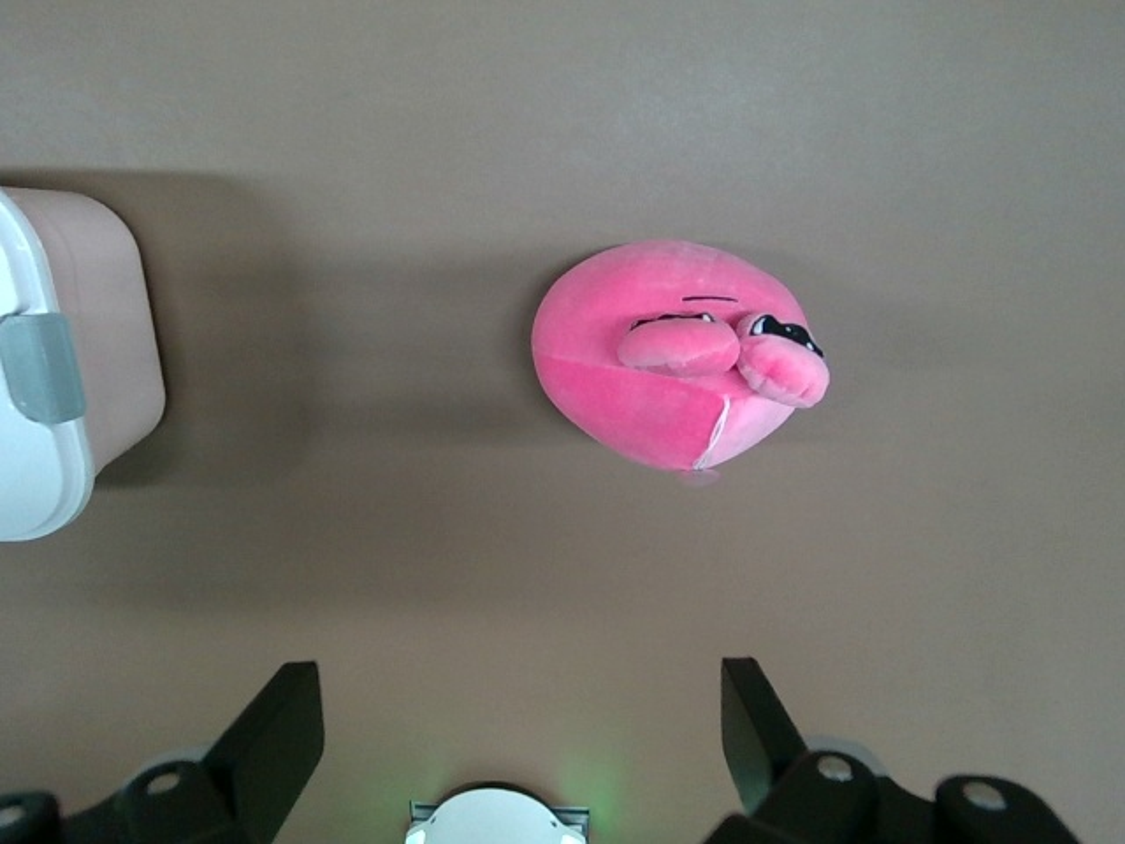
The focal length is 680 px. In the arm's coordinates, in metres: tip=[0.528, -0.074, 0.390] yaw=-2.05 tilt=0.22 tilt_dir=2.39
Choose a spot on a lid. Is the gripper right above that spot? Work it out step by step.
Lid: pixel (44, 447)
Where the gripper would land: (570, 376)
Gap right in the picture ≈ -0.319 m
Gap up in the picture ≈ -0.030 m
Picture right, in the arm's axes = (cos(yaw), sin(yaw)) = (cos(-2.05), sin(-2.05)) = (-0.461, -0.887)
Picture up, in the arm's axes = (-sin(yaw), cos(yaw)) = (0.887, -0.461)
Move = gap right * picture right + gap up * picture up = -0.319 * (-0.461, -0.887) + (-0.030) * (0.887, -0.461) = (0.120, 0.297) m
Goal = tip + move = (0.528, -0.074) + (0.120, 0.297) = (0.648, 0.223) m
Length of the move = sqrt(0.120^2 + 0.297^2) = 0.320 m
Lined up (within 0.02 m)? 0.320 >= 0.02, so no
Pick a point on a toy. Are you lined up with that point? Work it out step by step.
Toy: pixel (677, 352)
Where the gripper would land: (570, 376)
Gap right in the picture ≈ 0.056 m
Gap up in the picture ≈ 0.036 m
Picture right, in the arm's axes = (cos(yaw), sin(yaw)) = (cos(-2.05), sin(-2.05)) = (-0.461, -0.887)
Picture up, in the arm's axes = (-sin(yaw), cos(yaw)) = (0.887, -0.461)
Move = gap right * picture right + gap up * picture up = 0.056 * (-0.461, -0.887) + 0.036 * (0.887, -0.461) = (0.006, -0.066) m
Goal = tip + move = (0.528, -0.074) + (0.006, -0.066) = (0.534, -0.140) m
Length of the move = sqrt(0.006^2 + (-0.066)^2) = 0.066 m
Lined up (within 0.02 m)? 0.066 >= 0.02, so no
